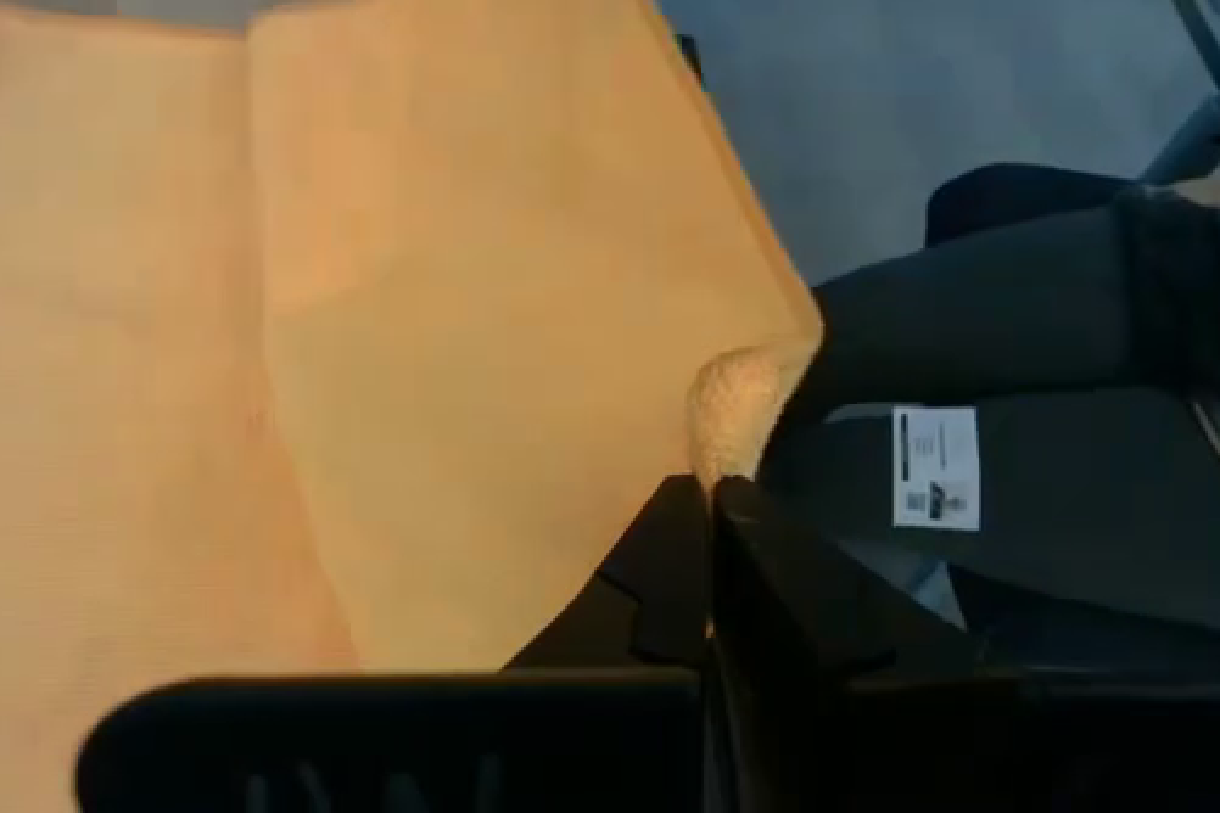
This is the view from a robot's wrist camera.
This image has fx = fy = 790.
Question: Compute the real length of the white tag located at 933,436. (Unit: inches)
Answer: 3.6 inches

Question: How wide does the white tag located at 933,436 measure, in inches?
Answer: 2.4 inches

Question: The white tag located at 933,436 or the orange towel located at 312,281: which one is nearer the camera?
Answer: the orange towel

